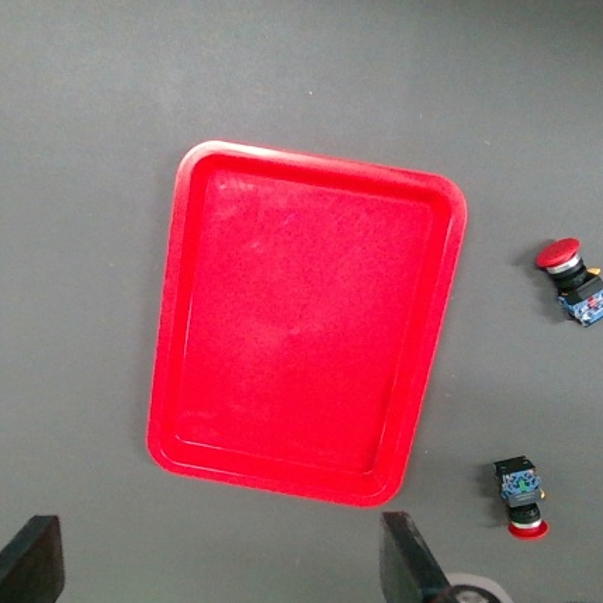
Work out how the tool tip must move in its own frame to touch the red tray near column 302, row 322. right by 5.5cm, then up by 4.9cm, then forward by 39.0cm
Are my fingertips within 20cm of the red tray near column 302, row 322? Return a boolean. false
